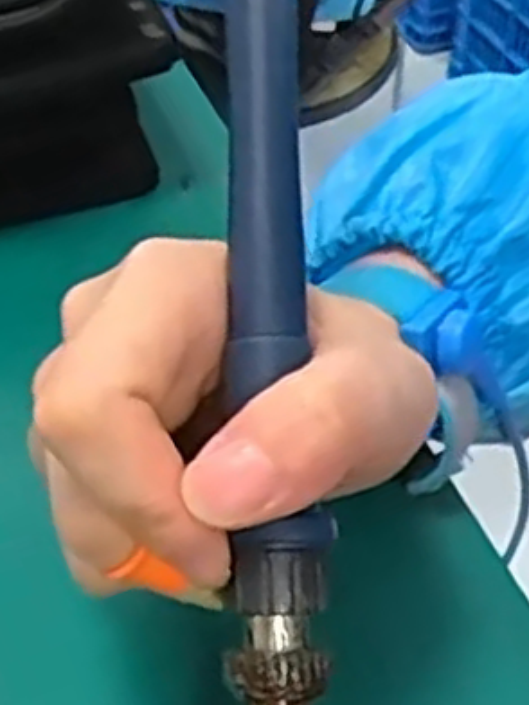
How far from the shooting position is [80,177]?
38.6cm

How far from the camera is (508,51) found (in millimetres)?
1533

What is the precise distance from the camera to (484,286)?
0.295 metres

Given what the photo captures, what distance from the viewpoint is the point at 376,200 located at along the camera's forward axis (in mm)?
307

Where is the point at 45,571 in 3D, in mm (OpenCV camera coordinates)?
(-89, 90, 450)

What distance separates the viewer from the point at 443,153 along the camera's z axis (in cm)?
30.7

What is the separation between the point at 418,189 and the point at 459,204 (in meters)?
0.014

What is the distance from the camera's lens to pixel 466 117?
12.42 inches

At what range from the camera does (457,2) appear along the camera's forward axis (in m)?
1.721

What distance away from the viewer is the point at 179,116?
38.8 cm

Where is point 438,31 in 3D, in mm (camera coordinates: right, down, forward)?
(266, -495, 1759)

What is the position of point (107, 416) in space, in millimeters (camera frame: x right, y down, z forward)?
(-26, 11, 186)

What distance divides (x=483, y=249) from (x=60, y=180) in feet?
0.522

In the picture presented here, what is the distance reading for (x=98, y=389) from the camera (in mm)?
186

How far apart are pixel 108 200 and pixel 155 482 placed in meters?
0.221
